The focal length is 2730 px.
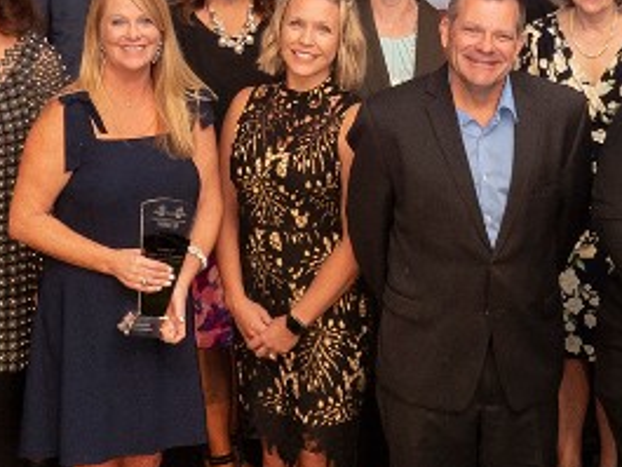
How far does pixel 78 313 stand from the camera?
17.5 ft

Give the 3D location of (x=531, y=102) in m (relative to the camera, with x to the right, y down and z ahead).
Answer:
(0.42, -0.25, 5.13)

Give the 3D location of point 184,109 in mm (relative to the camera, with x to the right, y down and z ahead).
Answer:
(-246, -242, 5334)

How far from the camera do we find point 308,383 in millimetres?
5392

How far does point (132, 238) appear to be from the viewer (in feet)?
17.5

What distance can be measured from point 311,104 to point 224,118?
1.06 feet

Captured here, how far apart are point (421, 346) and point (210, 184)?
56 cm

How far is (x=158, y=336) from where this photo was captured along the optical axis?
5371mm

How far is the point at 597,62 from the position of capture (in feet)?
18.8

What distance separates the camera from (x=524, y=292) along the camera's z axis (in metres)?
5.14

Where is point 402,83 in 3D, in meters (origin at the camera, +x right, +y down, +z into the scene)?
(0.18, -0.30, 5.49)

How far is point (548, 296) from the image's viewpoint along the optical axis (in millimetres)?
5200

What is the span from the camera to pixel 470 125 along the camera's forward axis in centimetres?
515

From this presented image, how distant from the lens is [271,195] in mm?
5349

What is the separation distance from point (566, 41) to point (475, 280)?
87 centimetres
